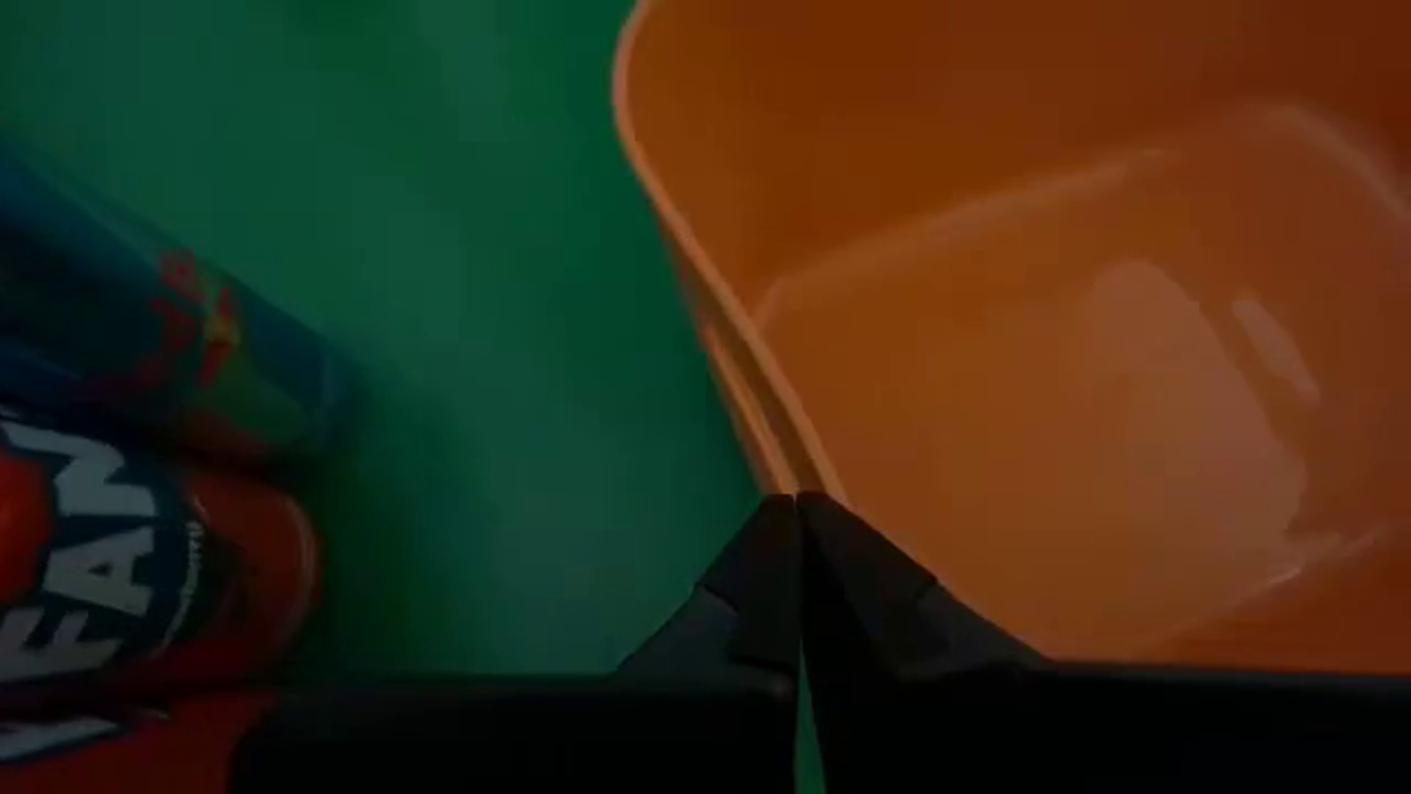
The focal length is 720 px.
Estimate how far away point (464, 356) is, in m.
0.246
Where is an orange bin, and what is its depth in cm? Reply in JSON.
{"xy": [1037, 210], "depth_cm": 24.5}
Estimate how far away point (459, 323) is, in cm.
24.9
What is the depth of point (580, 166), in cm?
26.7
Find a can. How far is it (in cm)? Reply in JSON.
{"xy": [144, 342], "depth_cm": 17.4}
